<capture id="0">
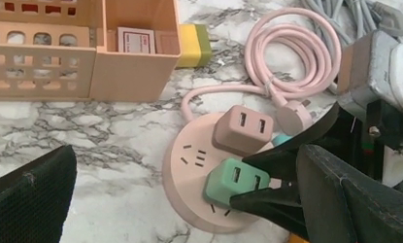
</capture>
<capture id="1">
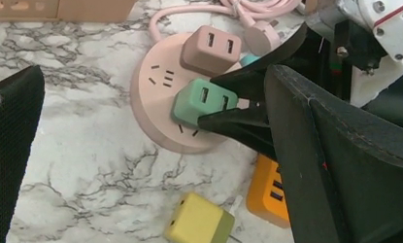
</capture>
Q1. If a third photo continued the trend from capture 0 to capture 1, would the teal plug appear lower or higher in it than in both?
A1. Higher.

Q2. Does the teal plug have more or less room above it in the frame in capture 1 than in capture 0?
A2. Less.

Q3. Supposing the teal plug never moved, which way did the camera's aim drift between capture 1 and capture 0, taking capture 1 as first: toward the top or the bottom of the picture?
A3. The top.

